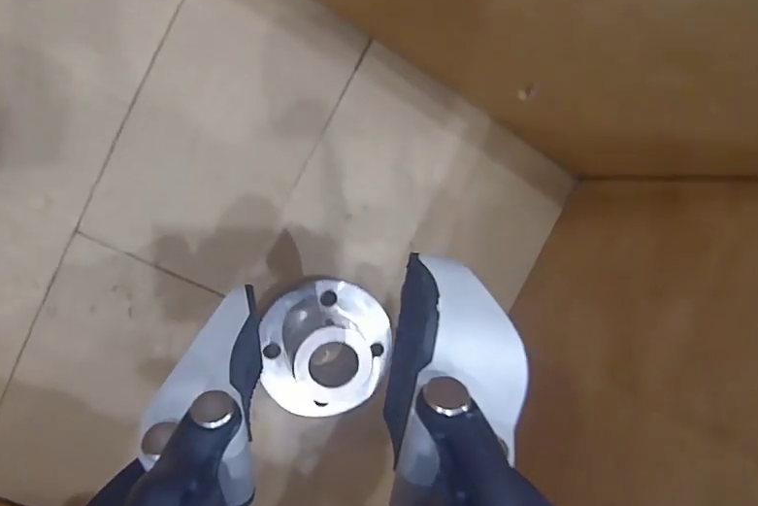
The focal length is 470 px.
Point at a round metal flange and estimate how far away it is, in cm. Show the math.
Position in the image: (325, 340)
Endpoints: (325, 278), (325, 416)
Span in the image = 416 − 278 = 138 px
Physical span ≈ 5.4 cm
Depth = focal length × physical span / span in the image = 470 × 5.4 / 138 = 18.4 cm
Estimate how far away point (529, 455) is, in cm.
16.6
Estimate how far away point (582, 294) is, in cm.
17.3
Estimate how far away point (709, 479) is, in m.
0.11
